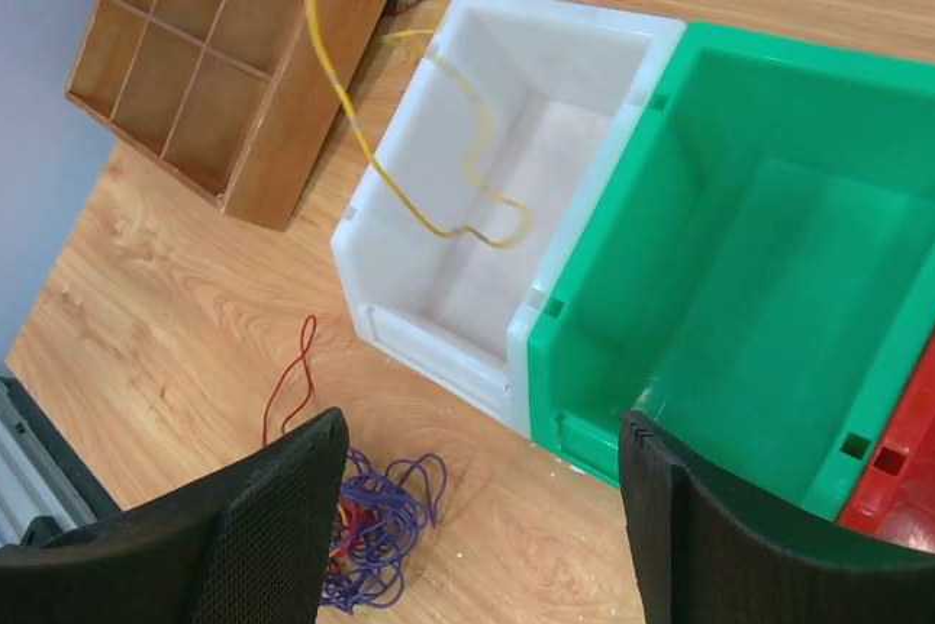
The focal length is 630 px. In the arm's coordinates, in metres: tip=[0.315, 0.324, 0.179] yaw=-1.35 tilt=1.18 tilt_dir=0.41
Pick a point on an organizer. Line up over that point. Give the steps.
Organizer: at (798, 206)
Spot straight below the gripper: (647, 470)
Gap right in the image ~ 0.078 m
Gap up in the image ~ 0.116 m
Image right, in the arm's axes = (cos(yaw), sin(yaw)) = (cos(-1.35), sin(-1.35)) = (0.219, -0.976)
Image up, in the arm's axes = (-sin(yaw), cos(yaw)) = (0.976, 0.219)
Move = gap right * image right + gap up * image up = 0.078 * (0.219, -0.976) + 0.116 * (0.976, 0.219) = (0.130, -0.051) m
Target = tip + move = (0.315, 0.324) + (0.130, -0.051) = (0.445, 0.273) m
Distance to move = sqrt(0.130**2 + (-0.051)**2) = 0.140 m
Already lined up (within 0.02 m)? 0.140 >= 0.02, so no
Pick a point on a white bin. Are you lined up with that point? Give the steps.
White bin: at (563, 61)
Spot straight below the gripper: (647, 470)
Gap right in the image ~ -0.016 m
Gap up in the image ~ 0.192 m
Image right, in the arm's axes = (cos(yaw), sin(yaw)) = (cos(-1.35), sin(-1.35)) = (0.219, -0.976)
Image up, in the arm's axes = (-sin(yaw), cos(yaw)) = (0.976, 0.219)
Move = gap right * image right + gap up * image up = -0.016 * (0.219, -0.976) + 0.192 * (0.976, 0.219) = (0.184, 0.058) m
Target = tip + move = (0.315, 0.324) + (0.184, 0.058) = (0.499, 0.382) m
Distance to move = sqrt(0.184**2 + 0.058**2) = 0.193 m
Lined up (within 0.02 m)? 0.193 >= 0.02, so no
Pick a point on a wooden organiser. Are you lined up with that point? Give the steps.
Wooden organiser: at (196, 79)
Spot straight below the gripper: (647, 470)
Gap right in the image ~ -0.278 m
Gap up in the image ~ 0.267 m
Image right, in the arm's axes = (cos(yaw), sin(yaw)) = (cos(-1.35), sin(-1.35)) = (0.219, -0.976)
Image up, in the arm's axes = (-sin(yaw), cos(yaw)) = (0.976, 0.219)
Move = gap right * image right + gap up * image up = -0.278 * (0.219, -0.976) + 0.267 * (0.976, 0.219) = (0.200, 0.330) m
Target = tip + move = (0.315, 0.324) + (0.200, 0.330) = (0.515, 0.654) m
Distance to move = sqrt(0.200**2 + 0.330**2) = 0.386 m
Lined up (within 0.02 m)? 0.386 >= 0.02, so no
